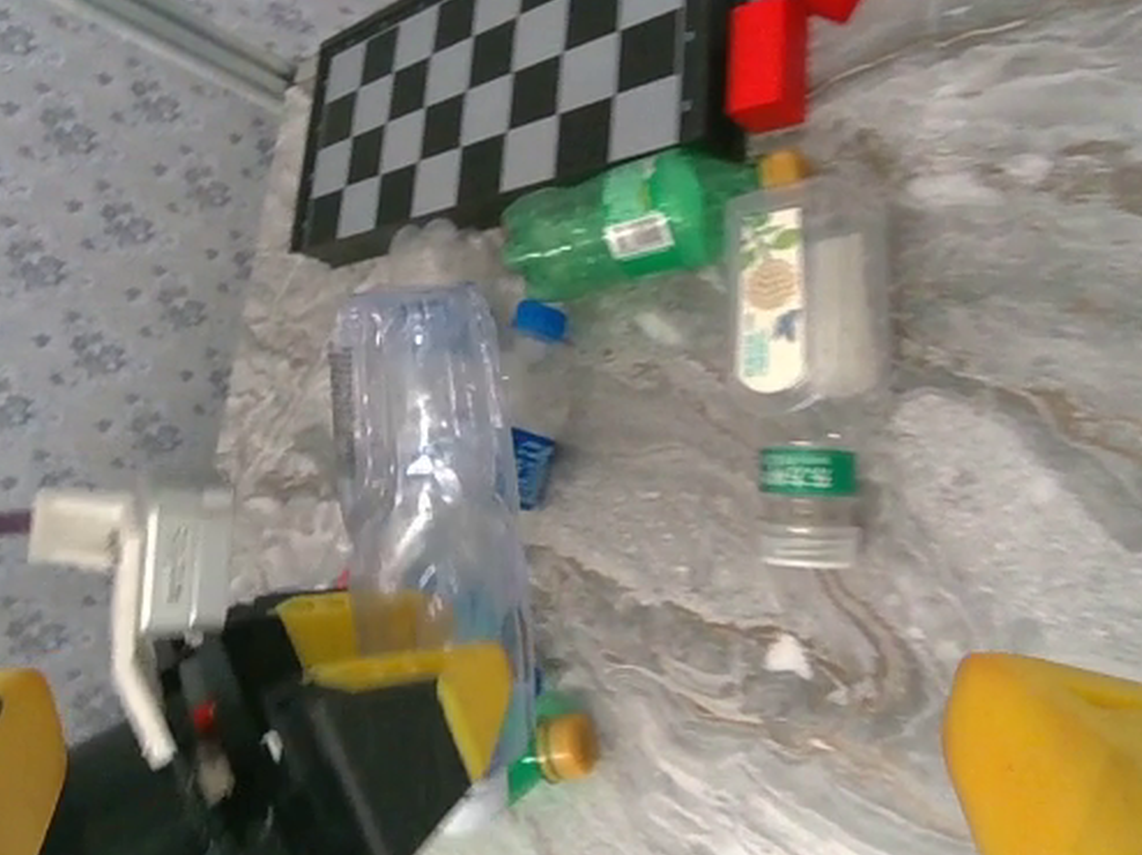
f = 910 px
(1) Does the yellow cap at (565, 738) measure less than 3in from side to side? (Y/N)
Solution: Y
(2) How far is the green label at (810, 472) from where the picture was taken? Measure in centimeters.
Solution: Maybe 37.1cm.
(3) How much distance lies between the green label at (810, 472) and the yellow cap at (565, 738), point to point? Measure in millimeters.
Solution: It comes to 181mm.
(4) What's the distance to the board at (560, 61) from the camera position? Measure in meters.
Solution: Roughly 0.529m.
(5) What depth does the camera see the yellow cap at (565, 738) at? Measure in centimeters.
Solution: It's roughly 43.9cm from the lens.
